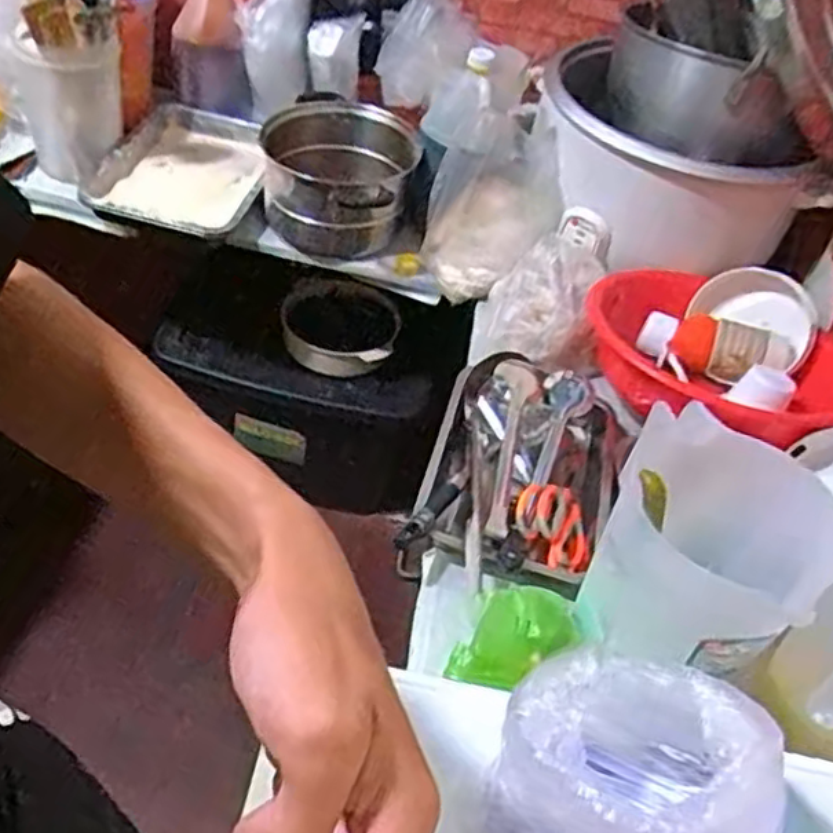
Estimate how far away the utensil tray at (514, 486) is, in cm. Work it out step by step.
Opposite edges: (560, 371), (479, 582)
Real span ~ 26.5 cm
Apparent span = sqrt((560 - 479)**2 + (582 - 371)**2) = 226 px
Focal length ~ 800 px
Depth = focal length * real span / apparent span = 800 * 26.5 / 226 = 93.8 cm
